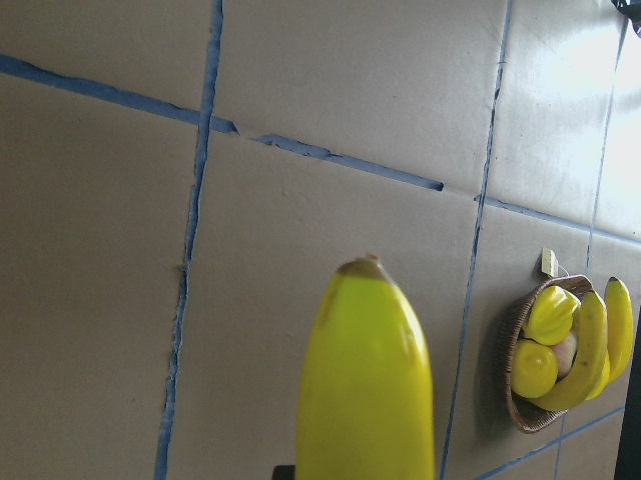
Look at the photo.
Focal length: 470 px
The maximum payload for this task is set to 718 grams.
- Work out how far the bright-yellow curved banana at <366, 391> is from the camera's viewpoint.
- approx. 10.7 cm
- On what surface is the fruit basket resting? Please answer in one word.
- Floor
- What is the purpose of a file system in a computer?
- A file system organizes how data is stored and retrieved on a storage device.
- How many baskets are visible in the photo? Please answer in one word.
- One
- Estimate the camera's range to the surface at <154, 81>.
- approx. 31.4 cm
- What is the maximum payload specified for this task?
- 718 grams
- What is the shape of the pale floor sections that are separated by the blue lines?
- The pale floor sections are four-sided, like rectangles.
